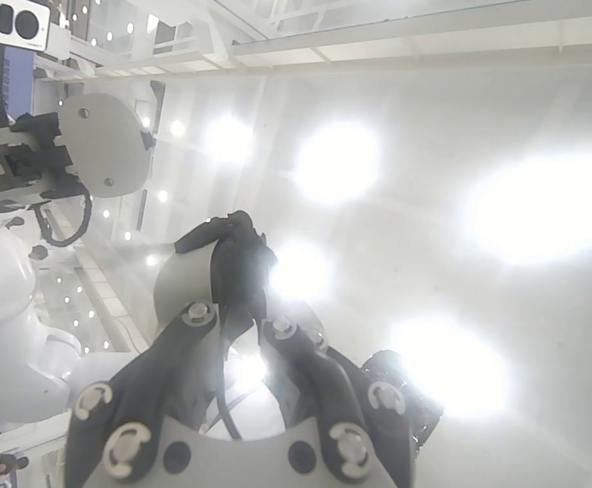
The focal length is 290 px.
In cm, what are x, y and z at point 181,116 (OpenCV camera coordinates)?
(-242.2, -265.1, 573.4)

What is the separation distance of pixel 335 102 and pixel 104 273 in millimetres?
6243

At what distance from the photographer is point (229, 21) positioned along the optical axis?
200.16 inches

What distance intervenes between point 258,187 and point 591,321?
5.064 meters

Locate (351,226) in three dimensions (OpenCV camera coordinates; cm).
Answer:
(86.9, -28.8, 511.7)

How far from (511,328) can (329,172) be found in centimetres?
350.7

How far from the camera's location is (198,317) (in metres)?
0.094

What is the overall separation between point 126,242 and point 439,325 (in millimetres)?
6316

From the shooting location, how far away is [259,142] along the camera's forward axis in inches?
218.24

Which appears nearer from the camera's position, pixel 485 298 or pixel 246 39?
pixel 485 298

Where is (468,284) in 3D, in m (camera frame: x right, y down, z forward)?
(2.466, 0.616, 4.794)

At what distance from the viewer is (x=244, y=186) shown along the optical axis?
5.631 meters

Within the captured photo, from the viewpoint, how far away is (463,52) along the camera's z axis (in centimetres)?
447.1

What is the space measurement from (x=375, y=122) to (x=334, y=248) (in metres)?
2.102

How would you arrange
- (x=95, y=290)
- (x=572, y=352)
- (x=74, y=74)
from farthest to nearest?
1. (x=95, y=290)
2. (x=74, y=74)
3. (x=572, y=352)

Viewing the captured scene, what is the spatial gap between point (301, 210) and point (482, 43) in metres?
3.188

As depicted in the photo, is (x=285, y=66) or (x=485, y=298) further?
(x=285, y=66)

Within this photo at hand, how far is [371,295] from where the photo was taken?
5.097 meters

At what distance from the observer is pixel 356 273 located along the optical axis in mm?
5129

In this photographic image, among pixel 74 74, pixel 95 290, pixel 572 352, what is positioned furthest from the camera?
pixel 95 290

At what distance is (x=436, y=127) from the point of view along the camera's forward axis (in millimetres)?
4664

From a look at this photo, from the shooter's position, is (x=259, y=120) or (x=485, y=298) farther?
(x=259, y=120)
